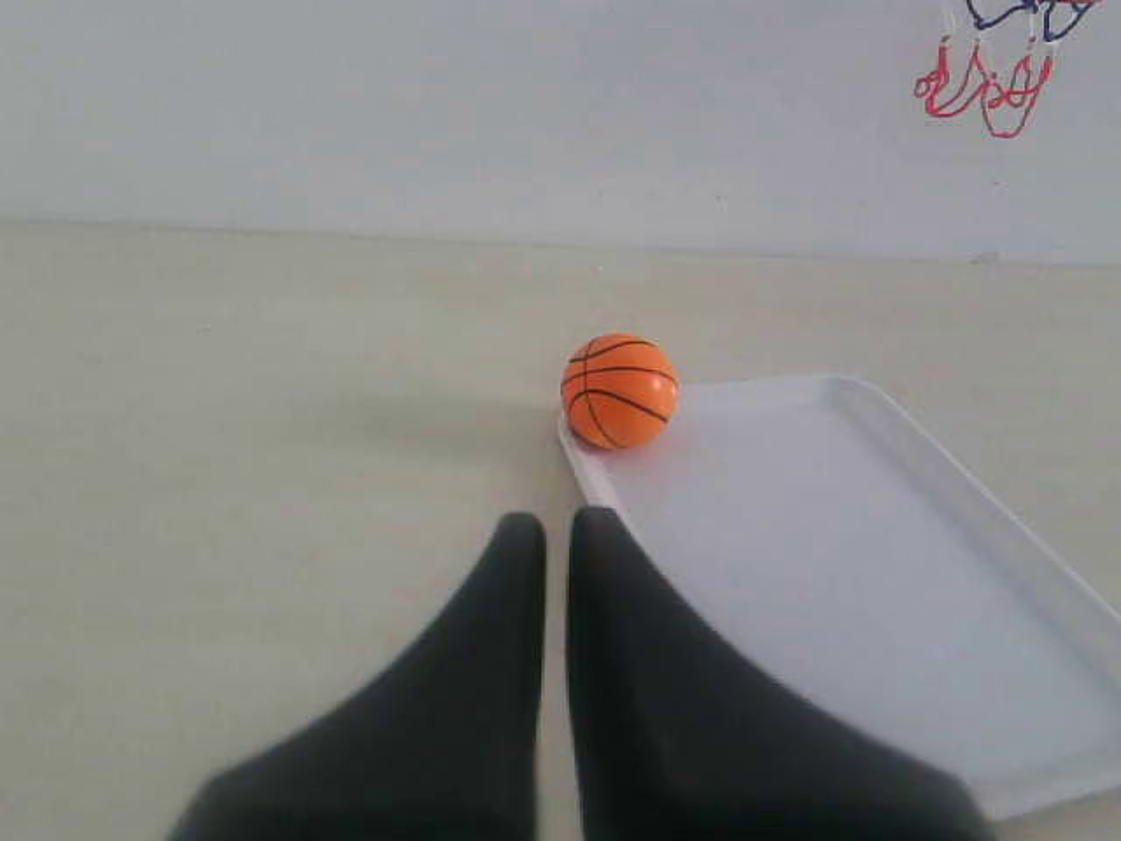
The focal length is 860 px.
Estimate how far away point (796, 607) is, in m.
0.367
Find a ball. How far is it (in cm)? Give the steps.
Position in the image: (620, 381)
Endpoints: (561, 390), (676, 390)
Size in pixels = 676 - 561 = 115 px
Actual size ≈ 5.8 cm
Distance from the camera = focal length * actual size / size in pixels = 860 * 5.8 / 115 = 43.4 cm
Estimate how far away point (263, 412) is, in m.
0.472
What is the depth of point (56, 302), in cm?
57.0
